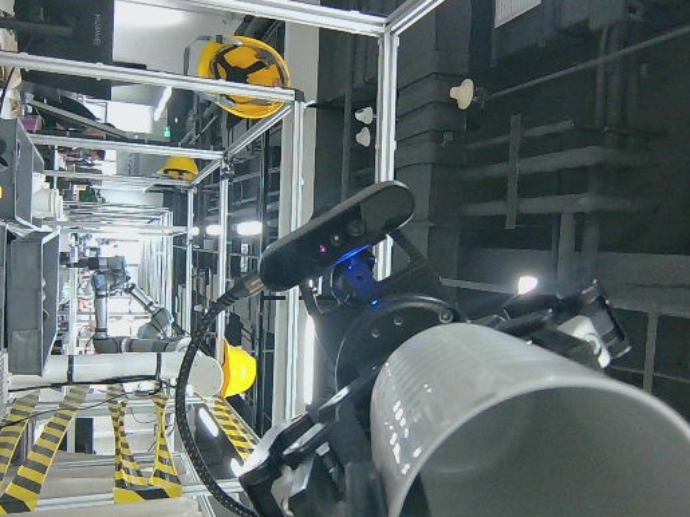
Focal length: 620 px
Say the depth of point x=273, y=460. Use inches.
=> 8.8in.
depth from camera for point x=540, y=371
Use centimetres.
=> 12.9cm.
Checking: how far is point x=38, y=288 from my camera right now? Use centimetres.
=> 171.1cm.
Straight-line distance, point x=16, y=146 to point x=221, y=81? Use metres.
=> 0.825m.
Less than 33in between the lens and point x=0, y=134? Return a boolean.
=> False
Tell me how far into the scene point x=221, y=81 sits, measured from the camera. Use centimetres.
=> 170.1cm.
